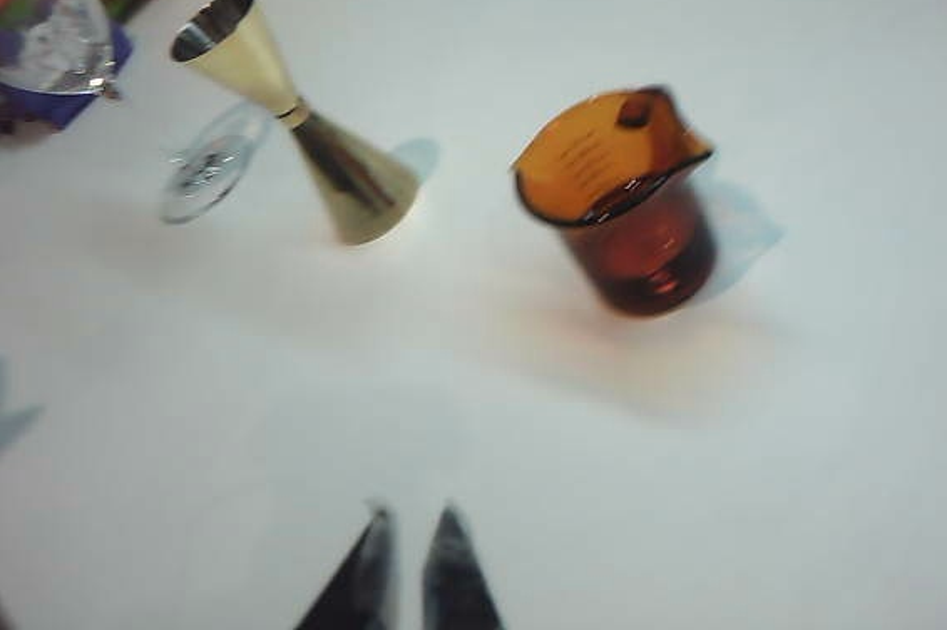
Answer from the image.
lateral move to align with the small amber measuring cup = 4.9 cm to the right
depth of the small amber measuring cup = 28.9 cm
